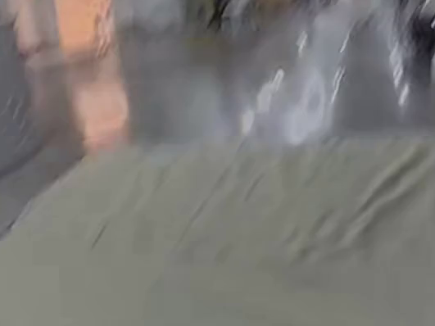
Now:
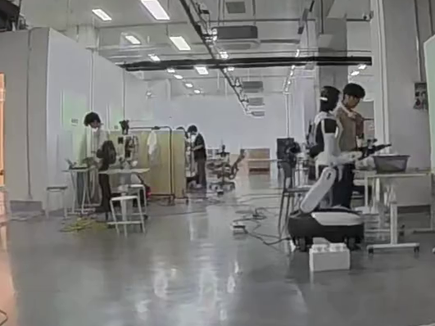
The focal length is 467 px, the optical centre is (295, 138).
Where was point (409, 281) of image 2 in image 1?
out of view
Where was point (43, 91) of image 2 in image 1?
out of view
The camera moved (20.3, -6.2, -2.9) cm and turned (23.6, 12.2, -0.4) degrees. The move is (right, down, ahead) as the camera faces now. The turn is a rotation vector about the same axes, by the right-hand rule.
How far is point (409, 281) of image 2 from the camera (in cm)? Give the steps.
Same point in image 1: out of view, so can't triangulate
Depth by eye ~ 325.0 cm
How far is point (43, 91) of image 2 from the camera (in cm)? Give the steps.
Same point in image 1: out of view, so can't triangulate
Depth by eye ~ 663.9 cm
